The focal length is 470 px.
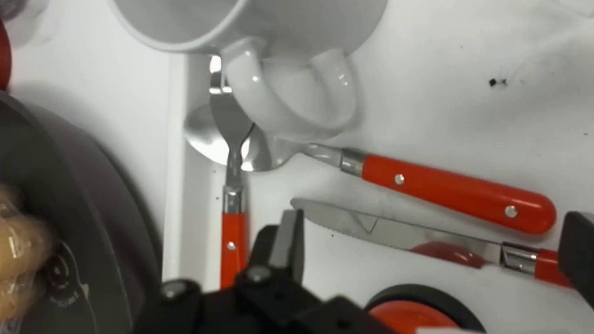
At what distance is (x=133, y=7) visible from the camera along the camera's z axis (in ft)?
0.639

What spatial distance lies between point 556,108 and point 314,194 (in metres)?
0.130

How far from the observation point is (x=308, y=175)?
263mm

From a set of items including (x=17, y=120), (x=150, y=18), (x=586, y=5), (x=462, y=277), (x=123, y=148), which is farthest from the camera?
(x=17, y=120)

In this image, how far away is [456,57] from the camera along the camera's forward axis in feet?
0.689

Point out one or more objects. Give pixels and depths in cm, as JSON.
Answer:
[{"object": "red-handled spoon", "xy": [379, 171], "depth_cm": 22.7}, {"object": "fork", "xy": [232, 199], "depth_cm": 29.1}, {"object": "knife", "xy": [515, 257], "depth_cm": 19.6}, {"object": "grey mug", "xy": [303, 6], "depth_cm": 17.6}]

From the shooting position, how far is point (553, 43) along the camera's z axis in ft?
0.616

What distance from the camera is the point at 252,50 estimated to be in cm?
17.1

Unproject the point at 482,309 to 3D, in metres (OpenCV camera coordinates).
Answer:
(0.088, 0.068, 0.217)

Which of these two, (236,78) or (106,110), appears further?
(106,110)

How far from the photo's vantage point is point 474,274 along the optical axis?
0.217m

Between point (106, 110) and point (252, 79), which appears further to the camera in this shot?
point (106, 110)

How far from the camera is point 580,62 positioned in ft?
0.601

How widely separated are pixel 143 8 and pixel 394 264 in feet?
0.543

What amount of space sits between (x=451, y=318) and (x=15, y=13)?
40.1 cm

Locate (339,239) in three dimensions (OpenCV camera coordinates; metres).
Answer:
(0.024, 0.040, 0.257)

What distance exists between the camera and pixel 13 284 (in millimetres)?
379

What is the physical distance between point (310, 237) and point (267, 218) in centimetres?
3.2
